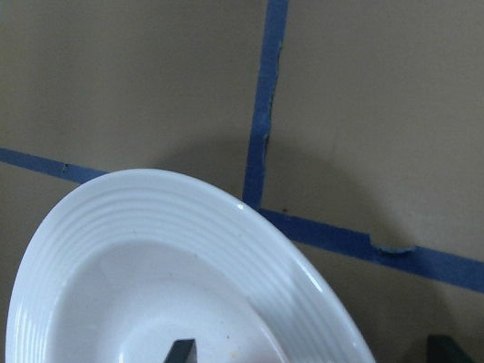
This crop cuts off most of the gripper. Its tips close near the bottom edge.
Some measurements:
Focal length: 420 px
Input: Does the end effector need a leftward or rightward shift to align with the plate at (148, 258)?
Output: left
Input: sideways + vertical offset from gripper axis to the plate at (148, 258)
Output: left 6.8 centimeters / up 3.0 centimeters
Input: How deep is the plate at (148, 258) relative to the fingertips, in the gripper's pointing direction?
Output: 2.8 centimeters
